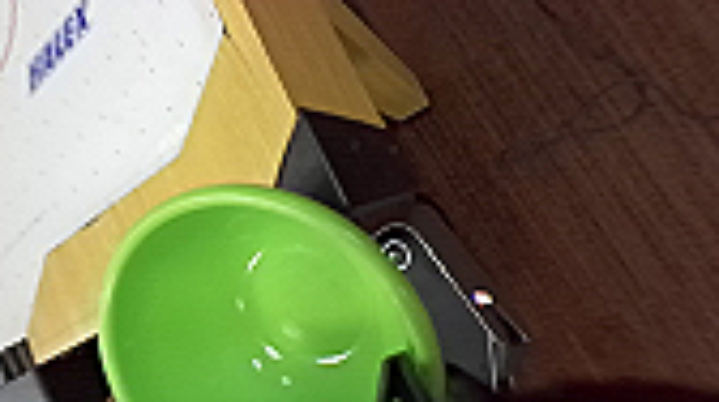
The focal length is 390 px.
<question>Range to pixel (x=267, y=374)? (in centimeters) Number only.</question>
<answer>16.9</answer>
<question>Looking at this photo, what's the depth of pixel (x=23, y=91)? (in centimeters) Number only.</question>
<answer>26.6</answer>
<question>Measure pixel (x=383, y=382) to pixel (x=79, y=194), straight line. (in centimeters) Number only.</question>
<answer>23.6</answer>
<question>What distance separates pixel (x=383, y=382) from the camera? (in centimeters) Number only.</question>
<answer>11.7</answer>
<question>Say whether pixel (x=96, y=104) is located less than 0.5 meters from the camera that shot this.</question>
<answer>yes</answer>
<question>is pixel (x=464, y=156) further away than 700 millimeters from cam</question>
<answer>yes</answer>
